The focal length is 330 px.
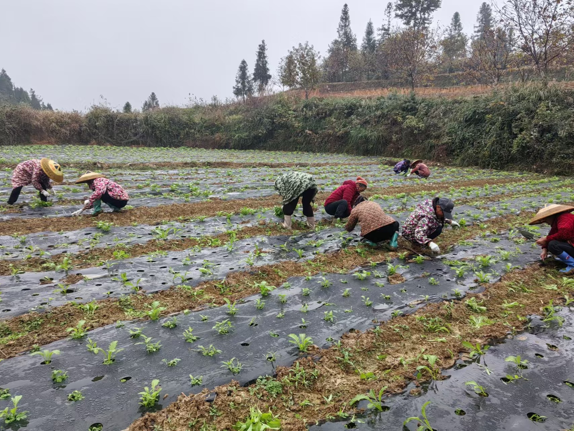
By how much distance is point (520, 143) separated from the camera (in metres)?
17.8

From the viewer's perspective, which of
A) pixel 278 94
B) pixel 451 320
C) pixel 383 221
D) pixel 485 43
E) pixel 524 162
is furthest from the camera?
pixel 278 94

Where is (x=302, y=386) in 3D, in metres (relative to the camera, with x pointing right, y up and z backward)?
(0.14, -1.52, -2.90)

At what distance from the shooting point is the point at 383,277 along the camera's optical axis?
4.95 m

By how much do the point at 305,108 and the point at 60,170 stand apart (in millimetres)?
26192

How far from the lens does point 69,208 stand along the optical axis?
8.24 meters

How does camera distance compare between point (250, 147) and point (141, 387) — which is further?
point (250, 147)

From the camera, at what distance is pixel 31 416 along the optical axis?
2.48 meters

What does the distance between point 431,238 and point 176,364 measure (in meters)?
4.87

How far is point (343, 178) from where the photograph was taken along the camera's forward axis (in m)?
14.2

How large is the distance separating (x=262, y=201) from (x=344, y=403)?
7.67 m

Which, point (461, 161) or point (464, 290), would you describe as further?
point (461, 161)

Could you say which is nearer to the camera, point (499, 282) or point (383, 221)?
point (499, 282)

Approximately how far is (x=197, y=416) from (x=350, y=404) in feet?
3.99

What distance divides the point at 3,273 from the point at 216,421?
14.3 feet

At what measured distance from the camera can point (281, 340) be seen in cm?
347

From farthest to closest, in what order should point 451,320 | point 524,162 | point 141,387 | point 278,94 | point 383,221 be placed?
1. point 278,94
2. point 524,162
3. point 383,221
4. point 451,320
5. point 141,387

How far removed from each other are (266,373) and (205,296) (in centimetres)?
169

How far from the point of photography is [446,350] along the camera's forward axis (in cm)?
330

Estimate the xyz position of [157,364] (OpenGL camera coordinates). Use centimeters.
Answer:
(-123, -141, -310)

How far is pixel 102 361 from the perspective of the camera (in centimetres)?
311

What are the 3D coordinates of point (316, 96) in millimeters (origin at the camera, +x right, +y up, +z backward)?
(3151, 12845, -35094)

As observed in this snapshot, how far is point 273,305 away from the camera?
13.7ft
